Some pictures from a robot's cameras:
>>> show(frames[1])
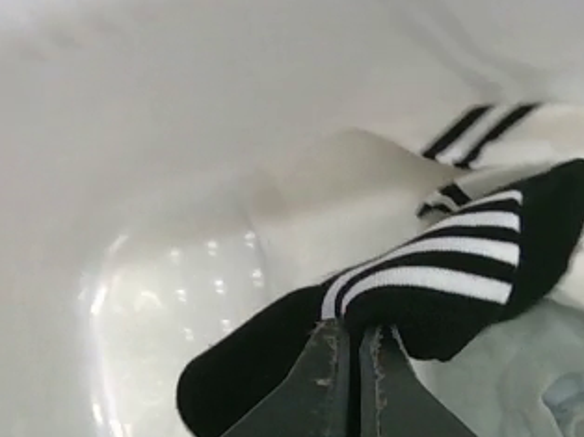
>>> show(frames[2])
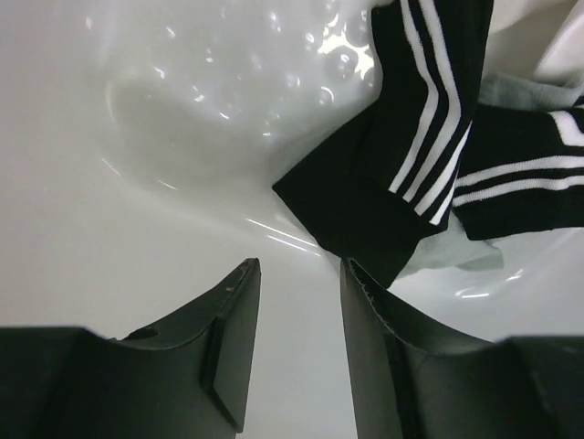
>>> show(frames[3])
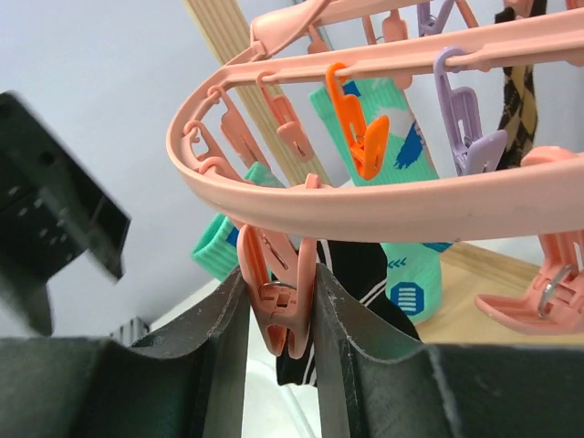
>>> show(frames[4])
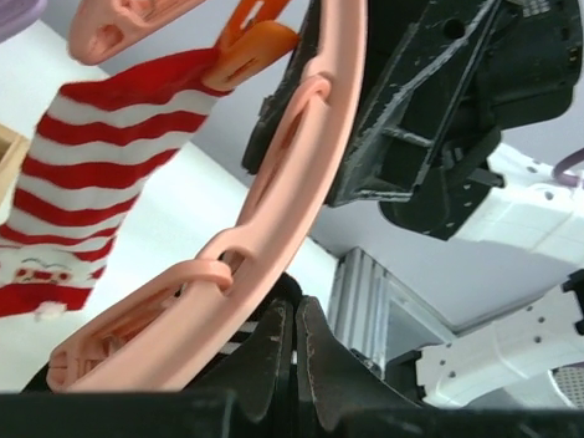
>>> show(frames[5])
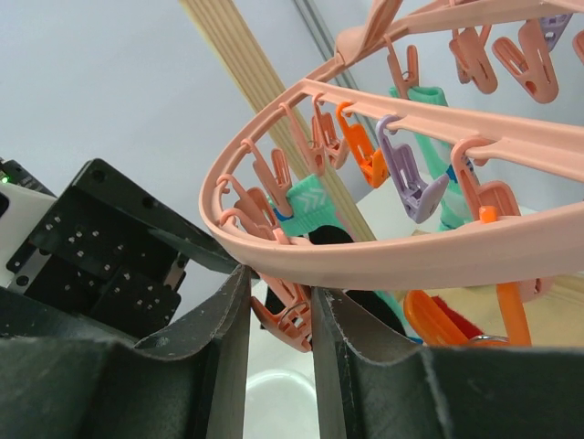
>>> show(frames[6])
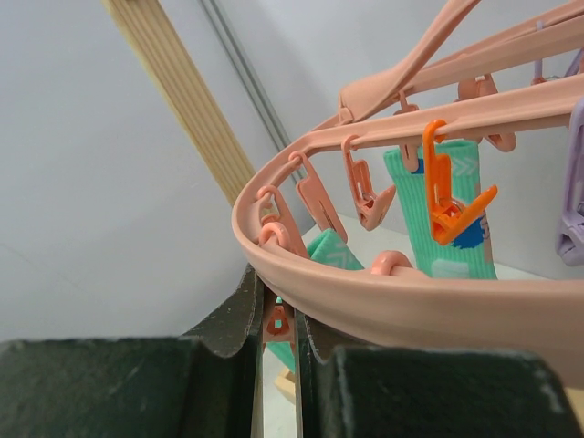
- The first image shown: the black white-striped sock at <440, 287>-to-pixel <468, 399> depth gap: 137 millimetres.
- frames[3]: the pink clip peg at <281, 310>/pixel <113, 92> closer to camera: The pink clip peg at <281, 310>.
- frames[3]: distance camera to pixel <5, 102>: 199 millimetres.
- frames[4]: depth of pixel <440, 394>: 543 millimetres.
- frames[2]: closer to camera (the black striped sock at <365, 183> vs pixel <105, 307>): The black striped sock at <365, 183>.
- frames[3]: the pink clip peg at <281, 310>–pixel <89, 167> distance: 723 millimetres.
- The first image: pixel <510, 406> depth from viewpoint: 270 millimetres.
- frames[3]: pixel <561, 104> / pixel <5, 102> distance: 526 millimetres.
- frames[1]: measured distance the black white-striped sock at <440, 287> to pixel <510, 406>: 152 millimetres.
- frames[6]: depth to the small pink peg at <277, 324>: 132 millimetres.
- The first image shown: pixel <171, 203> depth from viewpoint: 329 millimetres.
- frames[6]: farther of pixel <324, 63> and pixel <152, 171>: Pixel <152, 171>.
